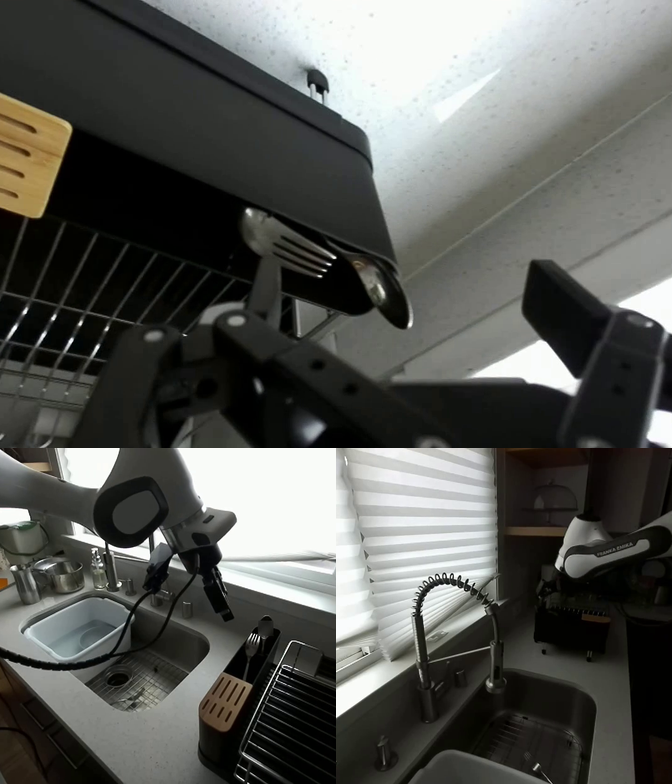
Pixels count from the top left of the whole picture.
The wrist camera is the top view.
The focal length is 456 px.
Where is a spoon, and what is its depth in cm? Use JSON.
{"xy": [381, 290], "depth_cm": 27.5}
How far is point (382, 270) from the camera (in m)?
0.267
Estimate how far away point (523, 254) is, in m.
0.485
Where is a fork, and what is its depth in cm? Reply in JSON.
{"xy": [294, 249], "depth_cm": 24.4}
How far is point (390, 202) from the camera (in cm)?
50.3
